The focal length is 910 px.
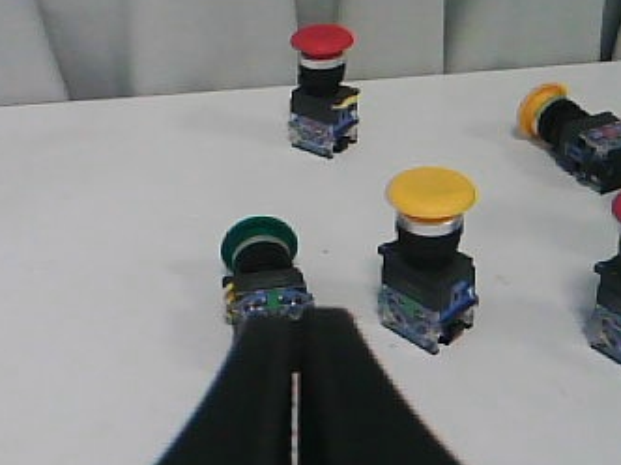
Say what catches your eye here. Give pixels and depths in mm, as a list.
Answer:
- green-capped button (260,267): 427 mm

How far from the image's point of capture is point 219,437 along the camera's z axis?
8.7cm

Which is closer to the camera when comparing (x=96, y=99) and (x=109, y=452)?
(x=109, y=452)

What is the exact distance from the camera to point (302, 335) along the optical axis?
4.37 inches

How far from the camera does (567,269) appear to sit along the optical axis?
46.5 centimetres

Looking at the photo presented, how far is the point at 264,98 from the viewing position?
648 mm

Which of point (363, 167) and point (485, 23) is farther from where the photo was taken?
point (485, 23)

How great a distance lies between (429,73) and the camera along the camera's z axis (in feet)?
2.232

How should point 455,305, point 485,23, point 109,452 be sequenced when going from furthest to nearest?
point 485,23
point 455,305
point 109,452

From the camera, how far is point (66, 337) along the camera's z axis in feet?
1.427

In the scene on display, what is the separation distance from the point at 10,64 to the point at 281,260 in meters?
0.317

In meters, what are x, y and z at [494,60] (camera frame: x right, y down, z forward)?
(0.138, -0.128, 0.676)

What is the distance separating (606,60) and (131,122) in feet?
1.181

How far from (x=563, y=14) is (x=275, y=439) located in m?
0.626

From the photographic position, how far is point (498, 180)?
1.773 ft

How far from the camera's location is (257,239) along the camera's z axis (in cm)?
43.6

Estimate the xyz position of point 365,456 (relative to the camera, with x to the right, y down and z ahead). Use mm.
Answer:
(5, 19, 83)

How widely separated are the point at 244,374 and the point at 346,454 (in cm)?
2.2
